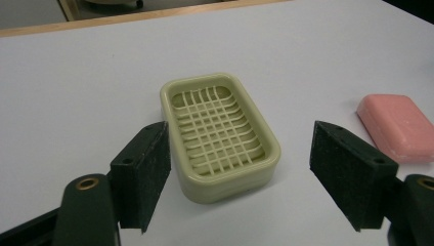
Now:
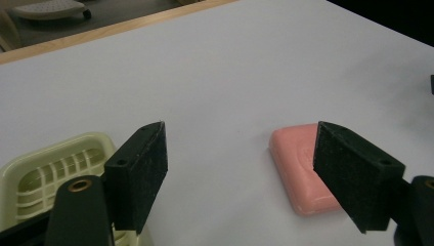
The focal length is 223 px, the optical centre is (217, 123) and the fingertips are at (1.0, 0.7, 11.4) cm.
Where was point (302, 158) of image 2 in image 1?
[394, 117]
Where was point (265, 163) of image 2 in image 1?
[354, 122]
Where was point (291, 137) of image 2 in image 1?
[382, 102]
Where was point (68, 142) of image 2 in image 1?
[203, 77]
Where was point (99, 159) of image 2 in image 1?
[224, 97]
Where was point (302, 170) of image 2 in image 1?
[395, 125]
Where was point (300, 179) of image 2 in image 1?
[394, 131]
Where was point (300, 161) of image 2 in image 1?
[393, 118]
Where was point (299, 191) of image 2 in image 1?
[393, 139]
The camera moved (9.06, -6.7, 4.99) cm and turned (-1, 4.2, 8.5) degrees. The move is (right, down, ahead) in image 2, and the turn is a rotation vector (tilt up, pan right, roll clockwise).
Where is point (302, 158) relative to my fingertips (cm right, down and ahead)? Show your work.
Match in image 1: (394, 117)
Lens distortion: small
Corrected for the turn = (394, 117) rotated by (1, -4.2, -8.5) degrees = (366, 90)
Parallax in y = 90 − 158 = -68 px
Pixels from centre = 90 − 123 = -33 px
Depth = (focal length × move down − pixels from centre × move ahead) ÷ parallax = (223 × (-6.7) − (-33) × 4.99) ÷ (-68) = (-1494.1 − (-164.67)) ÷ (-68) = -1329.43 ÷ (-68) = 19.6 cm
Right of the camera = (x − centre x) × depth ÷ focal length = (302 − 217) × 19.6 ÷ 223 = 7.5 cm
Down from the camera = (y − centre y) × depth ÷ focal length = (158 − 123) × 19.6 ÷ 223 = 3.1 cm
From the fingertips = (right, down, depth) − fingertips = (7.5, 3.1, 19.6) − (1.0, 0.7, 11.4) = (6.5, 2.4, 8.2) cm
Is that point where the fingertips would close? no
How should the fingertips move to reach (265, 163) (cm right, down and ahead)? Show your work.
Match in image 1: (354, 122)
Lens distortion: small
Corrected for the turn = (354, 122) rotated by (1, -4.2, -8.5) degrees = (331, 100)
Parallax in x = 331 − 265 = 66 px
Pixels from centre = 331 − 217 = 114 px
Depth = (focal length × move right − pixels from centre × move ahead) ÷ parallax = (223 × 9.06 − 114 × 4.99) ÷ 66 = (2020.38 − 568.86) ÷ 66 = 1451.52 ÷ 66 = 22.0 cm
Right of the camera = (x − centre x) × depth ÷ focal length = (265 − 217) × 22.0 ÷ 223 = 4.7 cm
Down from the camera = (y − centre y) × depth ÷ focal length = (163 − 123) × 22.0 ÷ 223 = 3.9 cm
From the fingertips = (right, down, depth) − fingertips = (4.7, 3.9, 22.0) − (1.0, 0.7, 11.4) = (3.7, 3.2, 10.6) cm
Is that point where the fingertips would close? no
